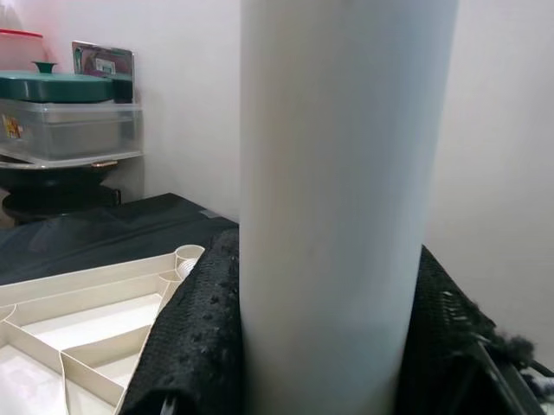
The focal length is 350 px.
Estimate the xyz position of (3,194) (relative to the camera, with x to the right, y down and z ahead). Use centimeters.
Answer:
(-69.9, -3.6, 88.5)

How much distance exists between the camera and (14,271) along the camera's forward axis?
55.5cm

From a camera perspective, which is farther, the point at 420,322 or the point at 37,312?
the point at 37,312

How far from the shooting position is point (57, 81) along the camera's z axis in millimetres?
823

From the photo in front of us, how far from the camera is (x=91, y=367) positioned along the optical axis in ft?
1.250

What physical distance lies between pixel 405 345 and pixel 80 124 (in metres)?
0.985

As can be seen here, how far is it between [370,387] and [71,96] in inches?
39.22

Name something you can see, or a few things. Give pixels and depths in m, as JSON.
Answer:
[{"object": "leg", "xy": [342, 208], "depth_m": 0.054}]

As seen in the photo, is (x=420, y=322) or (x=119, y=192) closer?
(x=420, y=322)

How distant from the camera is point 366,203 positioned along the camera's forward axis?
0.179ft

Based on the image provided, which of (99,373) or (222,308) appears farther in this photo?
(99,373)

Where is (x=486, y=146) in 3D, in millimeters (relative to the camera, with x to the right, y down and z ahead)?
(330, -99, 553)

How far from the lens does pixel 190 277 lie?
0.068 m

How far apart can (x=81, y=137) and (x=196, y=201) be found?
32.7 cm

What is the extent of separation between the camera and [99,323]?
0.450 metres

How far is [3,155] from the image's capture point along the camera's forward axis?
2.874 feet

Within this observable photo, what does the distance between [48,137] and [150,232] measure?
1.121 feet

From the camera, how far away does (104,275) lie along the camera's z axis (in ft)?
1.661
